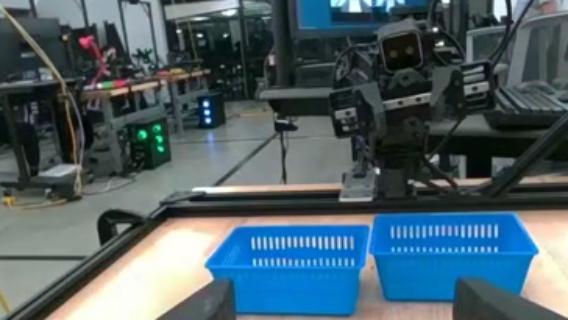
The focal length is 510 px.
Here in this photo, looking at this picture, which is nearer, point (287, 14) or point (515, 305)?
point (515, 305)

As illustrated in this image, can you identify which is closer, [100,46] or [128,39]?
[100,46]

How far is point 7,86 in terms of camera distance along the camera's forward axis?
3.950 m

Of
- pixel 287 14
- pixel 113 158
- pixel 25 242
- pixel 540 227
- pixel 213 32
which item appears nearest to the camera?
pixel 540 227

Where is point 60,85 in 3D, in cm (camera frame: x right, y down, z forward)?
(-185.8, -61.3, 430.2)

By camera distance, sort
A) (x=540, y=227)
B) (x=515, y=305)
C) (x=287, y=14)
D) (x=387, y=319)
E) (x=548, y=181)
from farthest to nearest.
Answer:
(x=287, y=14)
(x=548, y=181)
(x=540, y=227)
(x=387, y=319)
(x=515, y=305)

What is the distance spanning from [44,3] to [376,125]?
558.6 centimetres

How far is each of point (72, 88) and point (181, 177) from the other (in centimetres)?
127.0

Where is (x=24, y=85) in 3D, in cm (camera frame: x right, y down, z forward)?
(-202.4, -57.6, 403.9)

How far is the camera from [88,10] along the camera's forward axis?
5492 millimetres

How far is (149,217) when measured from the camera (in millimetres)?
764

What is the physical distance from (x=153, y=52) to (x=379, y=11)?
454.9 cm

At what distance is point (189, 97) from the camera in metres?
5.672

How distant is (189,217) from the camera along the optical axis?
2.630 ft

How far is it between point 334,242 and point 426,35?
26.1 centimetres

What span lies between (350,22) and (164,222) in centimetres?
75.6

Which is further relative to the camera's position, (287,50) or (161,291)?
(287,50)

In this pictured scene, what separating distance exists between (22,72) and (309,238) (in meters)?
4.318

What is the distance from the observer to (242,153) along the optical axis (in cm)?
477.7

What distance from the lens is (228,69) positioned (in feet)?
18.884

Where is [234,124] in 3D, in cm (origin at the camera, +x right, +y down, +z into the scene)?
(-55.8, -39.8, 586.1)

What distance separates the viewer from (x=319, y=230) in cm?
55.3

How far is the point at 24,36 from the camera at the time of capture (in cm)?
417.7
